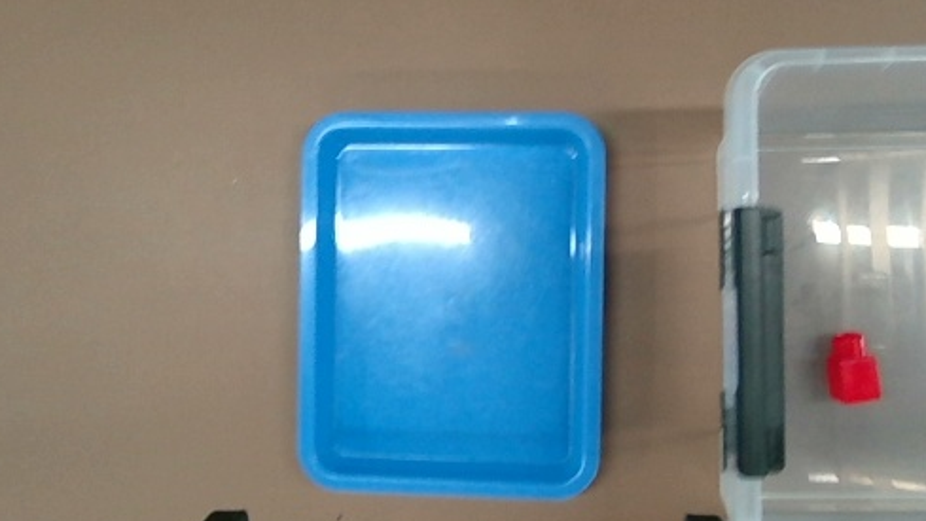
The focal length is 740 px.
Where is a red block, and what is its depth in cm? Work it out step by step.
Pixel: (853, 372)
Endpoints: (854, 332), (854, 402)
Apparent span = 402 − 332 = 70 px
Actual span ≈ 5.9 cm
Depth = focal length × actual span ÷ apparent span = 740 × 5.9 ÷ 70 = 62.4 cm
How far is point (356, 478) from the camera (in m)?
0.65
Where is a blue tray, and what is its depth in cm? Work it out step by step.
Pixel: (453, 226)
Endpoints: (448, 492), (454, 113)
Apparent span = √((454 − 448)² + (492 − 113)²) = 379 px
Actual span ≈ 32.9 cm
Depth = focal length × actual span ÷ apparent span = 740 × 32.9 ÷ 379 = 64.2 cm
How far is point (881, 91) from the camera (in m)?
0.53
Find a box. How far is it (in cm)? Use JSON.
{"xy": [915, 508], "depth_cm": 63.6}
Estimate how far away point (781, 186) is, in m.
0.64
